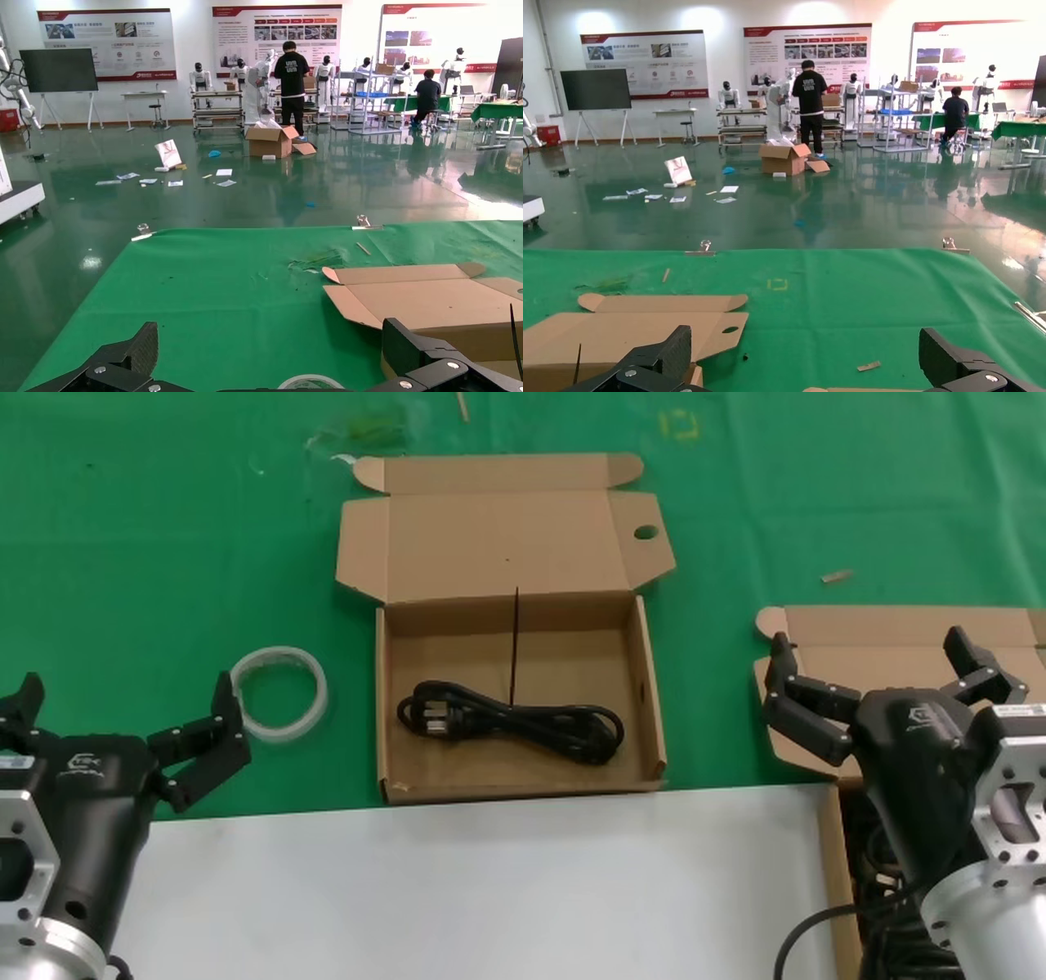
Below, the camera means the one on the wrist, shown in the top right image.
**Is the distance from the camera to the holed lid @ (628, 327) smaller than the distance from the camera to point (812, 178)? Answer yes or no.**
Yes.

**Need depth of point (743, 338) from the camera. Answer in metres.**
0.49 m.

**How far is point (700, 16) from me, looking through this camera (metres)?**
6.75 m.

**Can you tell if point (759, 347) is more than 0.23 m away from the camera? Answer yes or no.**
Yes.

